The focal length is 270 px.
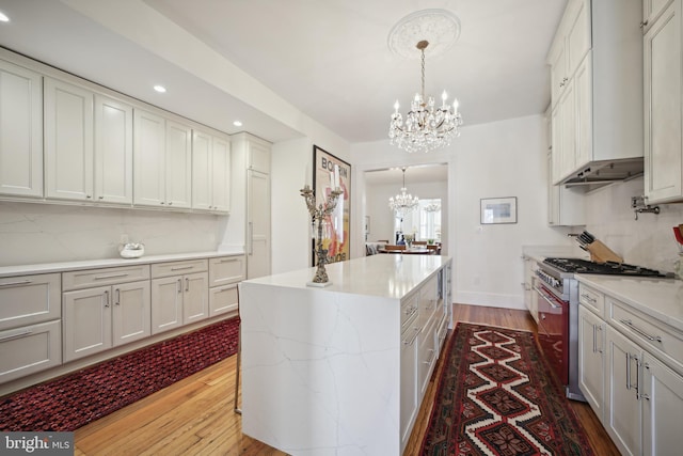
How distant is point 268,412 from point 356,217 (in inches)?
172

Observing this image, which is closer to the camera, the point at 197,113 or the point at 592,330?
the point at 592,330

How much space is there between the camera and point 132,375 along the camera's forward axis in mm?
2262

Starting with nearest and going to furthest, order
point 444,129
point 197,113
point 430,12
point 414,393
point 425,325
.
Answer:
1. point 414,393
2. point 425,325
3. point 430,12
4. point 444,129
5. point 197,113

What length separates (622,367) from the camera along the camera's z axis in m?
1.34

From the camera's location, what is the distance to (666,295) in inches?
51.1

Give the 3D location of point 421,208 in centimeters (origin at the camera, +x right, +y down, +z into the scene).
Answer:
(298, -72, 1022)

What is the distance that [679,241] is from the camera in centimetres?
159

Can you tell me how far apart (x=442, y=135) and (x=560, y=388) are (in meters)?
2.32

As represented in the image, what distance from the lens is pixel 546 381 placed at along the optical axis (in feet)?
7.04

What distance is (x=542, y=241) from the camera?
4.11 metres

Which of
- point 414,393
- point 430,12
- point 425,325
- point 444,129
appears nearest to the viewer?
point 414,393

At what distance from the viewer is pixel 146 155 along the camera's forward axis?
3.03 metres

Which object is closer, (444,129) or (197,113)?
(444,129)

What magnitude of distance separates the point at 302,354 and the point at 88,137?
288cm

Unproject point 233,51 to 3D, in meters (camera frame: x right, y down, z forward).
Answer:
(-1.08, -1.75, 2.71)

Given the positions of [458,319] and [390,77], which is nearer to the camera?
[390,77]

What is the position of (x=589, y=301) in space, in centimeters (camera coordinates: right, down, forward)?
(158, 47, 174)

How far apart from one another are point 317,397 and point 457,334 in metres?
2.36

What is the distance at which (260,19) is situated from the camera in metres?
2.29

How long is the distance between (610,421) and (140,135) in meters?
4.42

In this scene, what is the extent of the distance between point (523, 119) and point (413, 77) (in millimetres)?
2263

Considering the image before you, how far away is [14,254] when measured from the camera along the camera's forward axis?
2.33m
